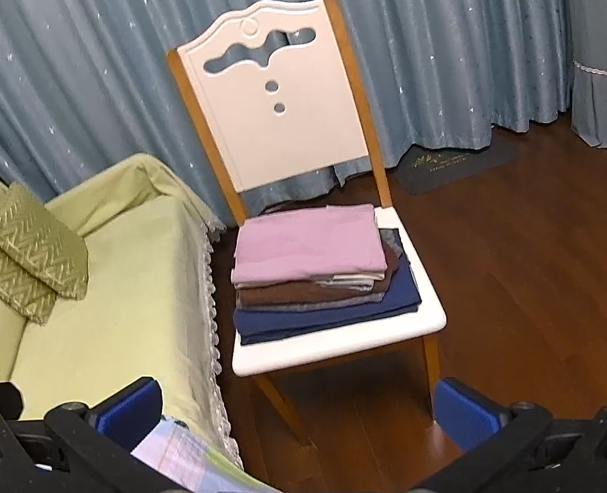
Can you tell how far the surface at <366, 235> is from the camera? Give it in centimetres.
It's 69.2 cm away.
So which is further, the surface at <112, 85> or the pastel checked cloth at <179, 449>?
The surface at <112, 85> is the more distant one.
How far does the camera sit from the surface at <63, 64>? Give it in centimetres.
It's roughly 117.5 cm from the lens.
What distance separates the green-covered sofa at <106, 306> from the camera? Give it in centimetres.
Depth: 96.8 cm.
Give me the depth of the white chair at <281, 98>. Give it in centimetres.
Around 79.9 cm.
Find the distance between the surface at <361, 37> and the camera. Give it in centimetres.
I'd estimate 140.6 cm.
